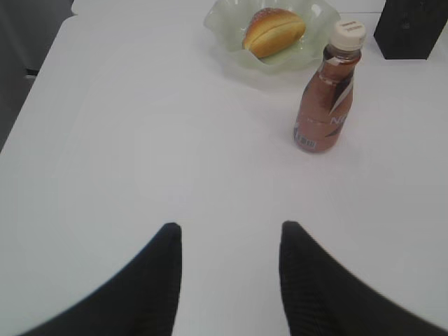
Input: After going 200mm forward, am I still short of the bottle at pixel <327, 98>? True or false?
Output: true
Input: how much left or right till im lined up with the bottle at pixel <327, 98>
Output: right: 10.6cm
